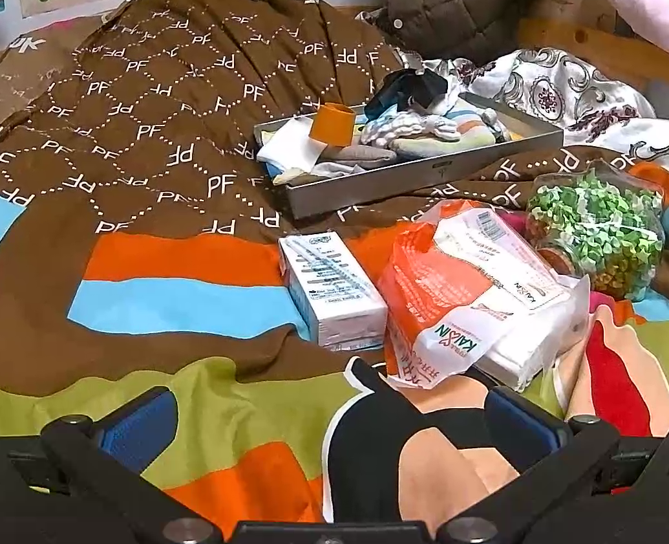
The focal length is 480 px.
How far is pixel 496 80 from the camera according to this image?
2.576ft

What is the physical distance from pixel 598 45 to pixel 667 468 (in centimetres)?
82.8

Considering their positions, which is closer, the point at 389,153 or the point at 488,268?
the point at 488,268

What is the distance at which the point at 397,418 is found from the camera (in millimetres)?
233

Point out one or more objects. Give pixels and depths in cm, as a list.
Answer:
- grey metal tray (429, 173): 51.9 cm
- dark sock (406, 86): 54.6 cm
- orange silicone sleeve (333, 125): 53.9 cm
- small white carton (332, 288): 35.4 cm

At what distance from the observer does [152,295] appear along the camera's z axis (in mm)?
345

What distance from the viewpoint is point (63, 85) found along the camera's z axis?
2.010 feet

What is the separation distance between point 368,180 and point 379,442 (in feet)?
1.109

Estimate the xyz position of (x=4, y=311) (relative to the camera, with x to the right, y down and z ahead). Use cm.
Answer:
(-21.7, 2.6, 26.3)

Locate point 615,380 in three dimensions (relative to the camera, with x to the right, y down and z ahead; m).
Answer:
(0.185, 0.071, 0.272)

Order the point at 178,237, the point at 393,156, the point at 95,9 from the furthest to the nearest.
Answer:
the point at 95,9 → the point at 393,156 → the point at 178,237

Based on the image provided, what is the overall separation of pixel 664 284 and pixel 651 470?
371 mm

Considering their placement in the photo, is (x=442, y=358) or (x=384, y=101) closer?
(x=442, y=358)

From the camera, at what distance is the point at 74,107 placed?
590 mm

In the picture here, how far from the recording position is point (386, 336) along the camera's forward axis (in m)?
0.345

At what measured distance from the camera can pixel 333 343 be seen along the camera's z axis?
1.099 feet

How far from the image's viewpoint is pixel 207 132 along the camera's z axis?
1.957ft

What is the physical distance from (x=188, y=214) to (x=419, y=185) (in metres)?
0.251
